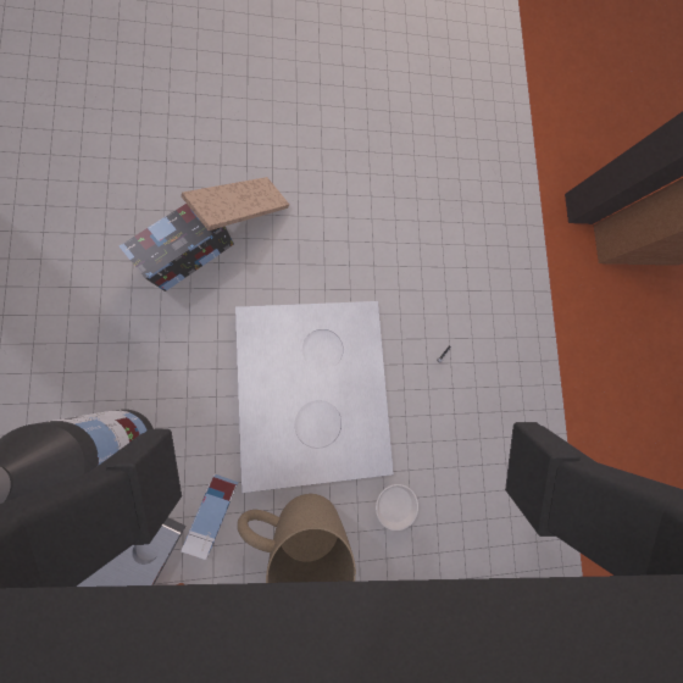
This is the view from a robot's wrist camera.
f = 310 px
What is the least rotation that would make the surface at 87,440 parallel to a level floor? approx. 90 deg
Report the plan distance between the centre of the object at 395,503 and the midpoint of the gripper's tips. approx. 0.157 m
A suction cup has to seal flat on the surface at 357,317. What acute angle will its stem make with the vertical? approx. 0 deg
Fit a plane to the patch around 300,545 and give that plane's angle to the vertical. approx. 90 deg
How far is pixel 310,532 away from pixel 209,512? approx. 0.112 m
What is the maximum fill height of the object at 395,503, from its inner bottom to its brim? approx. 0.007 m
